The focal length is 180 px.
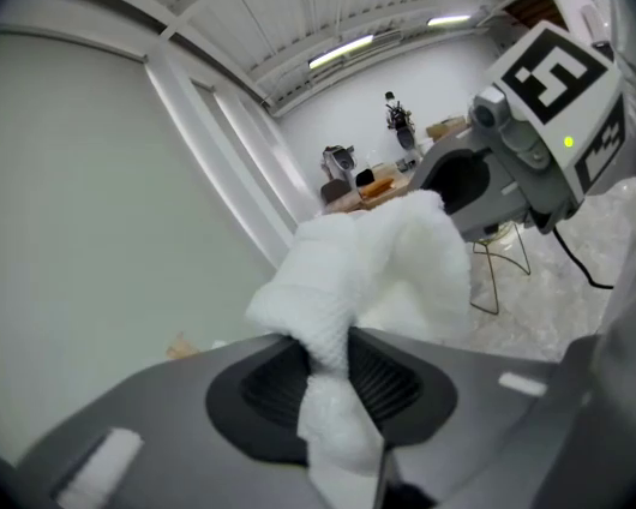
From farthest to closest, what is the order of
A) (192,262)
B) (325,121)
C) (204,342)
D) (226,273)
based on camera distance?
(325,121) > (226,273) > (192,262) > (204,342)

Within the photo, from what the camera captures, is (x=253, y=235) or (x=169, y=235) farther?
(x=253, y=235)

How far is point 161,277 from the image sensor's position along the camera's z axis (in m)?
0.505

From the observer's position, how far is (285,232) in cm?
125.1

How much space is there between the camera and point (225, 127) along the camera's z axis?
1389mm

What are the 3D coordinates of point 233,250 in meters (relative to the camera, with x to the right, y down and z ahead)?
(-0.457, -0.019, 0.924)

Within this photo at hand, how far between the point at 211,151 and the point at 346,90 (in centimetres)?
370.6

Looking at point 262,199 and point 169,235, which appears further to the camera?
point 262,199

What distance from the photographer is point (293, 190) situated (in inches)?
77.23

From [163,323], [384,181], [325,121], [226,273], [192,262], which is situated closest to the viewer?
[163,323]

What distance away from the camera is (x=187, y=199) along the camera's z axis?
0.741 m

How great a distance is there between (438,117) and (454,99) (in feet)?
2.261

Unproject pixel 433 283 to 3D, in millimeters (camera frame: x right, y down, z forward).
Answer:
(76, 20, 106)

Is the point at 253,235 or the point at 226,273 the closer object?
the point at 226,273

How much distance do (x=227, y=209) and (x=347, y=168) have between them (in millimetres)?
2056

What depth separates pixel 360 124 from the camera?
327.2 cm

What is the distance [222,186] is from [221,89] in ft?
5.031

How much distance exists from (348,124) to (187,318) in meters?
4.249

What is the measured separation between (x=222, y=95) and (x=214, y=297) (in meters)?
2.162

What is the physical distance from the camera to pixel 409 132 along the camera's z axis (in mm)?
2761

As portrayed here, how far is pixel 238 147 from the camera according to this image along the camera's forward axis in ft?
4.967

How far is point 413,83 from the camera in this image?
105.12 inches

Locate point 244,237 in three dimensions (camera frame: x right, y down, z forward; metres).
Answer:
(-0.460, -0.105, 1.072)
